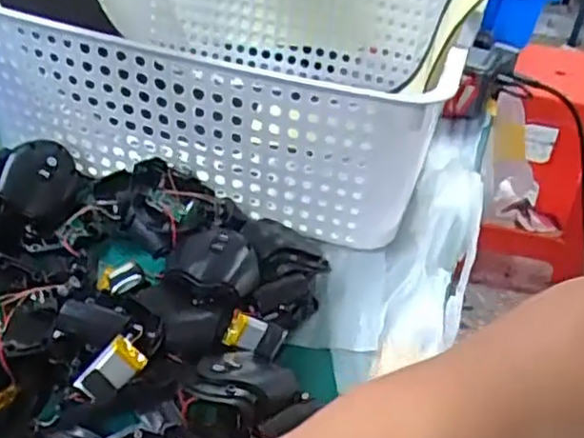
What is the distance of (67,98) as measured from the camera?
0.470 m

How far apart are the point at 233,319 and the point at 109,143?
0.603ft

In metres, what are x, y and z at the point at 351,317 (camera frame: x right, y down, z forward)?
(0.037, 0.062, 0.428)

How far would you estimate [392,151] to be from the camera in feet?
1.401

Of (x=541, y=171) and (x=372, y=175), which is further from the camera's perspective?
(x=541, y=171)

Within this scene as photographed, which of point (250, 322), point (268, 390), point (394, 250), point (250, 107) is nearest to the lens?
point (268, 390)

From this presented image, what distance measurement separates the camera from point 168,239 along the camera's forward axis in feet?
1.351

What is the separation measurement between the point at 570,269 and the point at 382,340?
1.422 metres

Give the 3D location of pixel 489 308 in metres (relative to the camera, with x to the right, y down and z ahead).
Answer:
(0.465, 0.214, 1.614)

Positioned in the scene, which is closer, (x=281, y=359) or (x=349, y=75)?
(x=281, y=359)

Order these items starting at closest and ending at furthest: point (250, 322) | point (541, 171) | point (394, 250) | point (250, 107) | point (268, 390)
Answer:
point (268, 390), point (250, 322), point (250, 107), point (394, 250), point (541, 171)

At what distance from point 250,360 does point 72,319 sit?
9.5 cm

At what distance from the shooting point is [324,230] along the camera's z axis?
473mm

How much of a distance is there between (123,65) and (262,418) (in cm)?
23.7

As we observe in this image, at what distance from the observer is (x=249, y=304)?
0.394 metres

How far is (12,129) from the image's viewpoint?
20.09 inches

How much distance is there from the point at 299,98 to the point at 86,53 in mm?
142

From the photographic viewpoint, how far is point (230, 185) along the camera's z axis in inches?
18.51

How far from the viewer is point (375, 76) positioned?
25.90 inches

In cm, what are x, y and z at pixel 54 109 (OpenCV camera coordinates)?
(-16.5, -7.5, 48.0)

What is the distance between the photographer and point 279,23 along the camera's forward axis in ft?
2.193

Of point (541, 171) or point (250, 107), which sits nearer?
point (250, 107)

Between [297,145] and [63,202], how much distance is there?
0.163 m
